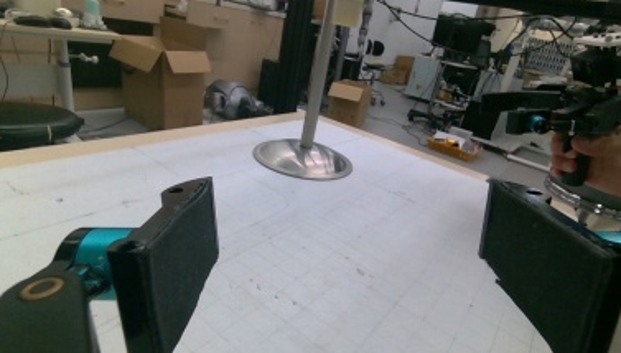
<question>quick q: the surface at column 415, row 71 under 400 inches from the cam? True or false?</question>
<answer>True.</answer>
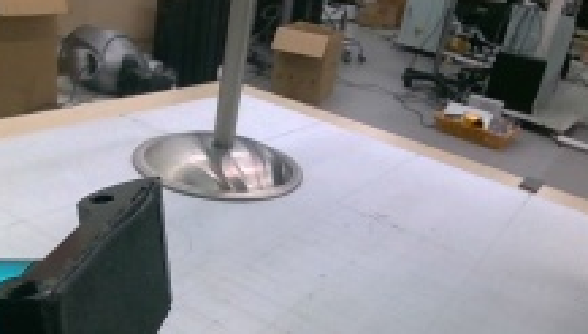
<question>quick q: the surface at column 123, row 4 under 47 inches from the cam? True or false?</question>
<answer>False.</answer>
